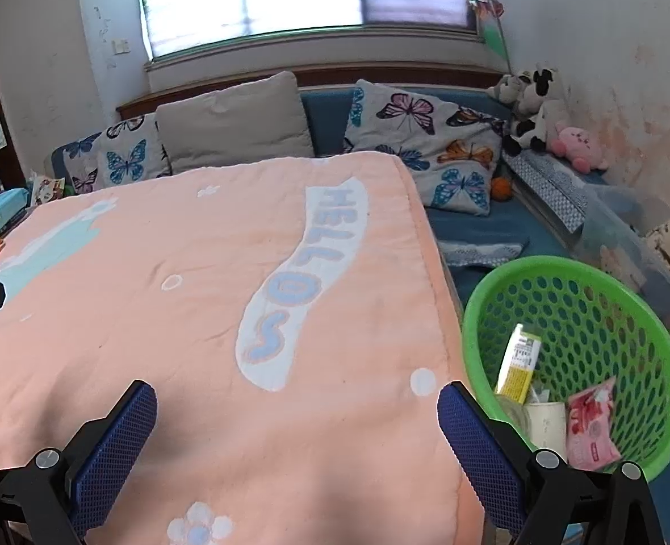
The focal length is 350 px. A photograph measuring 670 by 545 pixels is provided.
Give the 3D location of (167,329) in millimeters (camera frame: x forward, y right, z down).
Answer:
(308, -161, 55)

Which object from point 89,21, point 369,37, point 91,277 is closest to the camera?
point 91,277

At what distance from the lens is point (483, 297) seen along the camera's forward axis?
309mm

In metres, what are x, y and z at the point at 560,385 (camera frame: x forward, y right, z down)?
(0.402, 0.324, 0.153)

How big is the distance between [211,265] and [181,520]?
0.284 m

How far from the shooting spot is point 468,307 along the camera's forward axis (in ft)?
0.986

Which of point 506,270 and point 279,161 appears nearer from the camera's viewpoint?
point 506,270

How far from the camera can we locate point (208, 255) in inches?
16.04

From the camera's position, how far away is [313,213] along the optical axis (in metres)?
0.478

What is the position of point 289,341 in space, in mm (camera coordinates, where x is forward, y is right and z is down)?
(293, -39, 59)

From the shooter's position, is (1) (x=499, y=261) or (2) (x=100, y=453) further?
(1) (x=499, y=261)

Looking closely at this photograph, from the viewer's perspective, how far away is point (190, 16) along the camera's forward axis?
1.591 metres

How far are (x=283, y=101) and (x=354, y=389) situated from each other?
117.0cm

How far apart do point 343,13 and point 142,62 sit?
124.7cm

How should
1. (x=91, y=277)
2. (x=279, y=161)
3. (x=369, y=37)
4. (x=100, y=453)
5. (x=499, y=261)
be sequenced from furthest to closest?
(x=369, y=37), (x=499, y=261), (x=279, y=161), (x=91, y=277), (x=100, y=453)

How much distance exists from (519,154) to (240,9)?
1.721 metres

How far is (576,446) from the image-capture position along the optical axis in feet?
0.944

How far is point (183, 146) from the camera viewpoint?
122.6cm

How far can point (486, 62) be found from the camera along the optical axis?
167.6 cm

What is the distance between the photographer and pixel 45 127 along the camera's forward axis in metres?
1.311

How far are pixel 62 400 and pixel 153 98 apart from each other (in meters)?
1.750

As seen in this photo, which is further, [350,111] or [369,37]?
[369,37]

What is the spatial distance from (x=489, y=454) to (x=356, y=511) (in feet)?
0.459
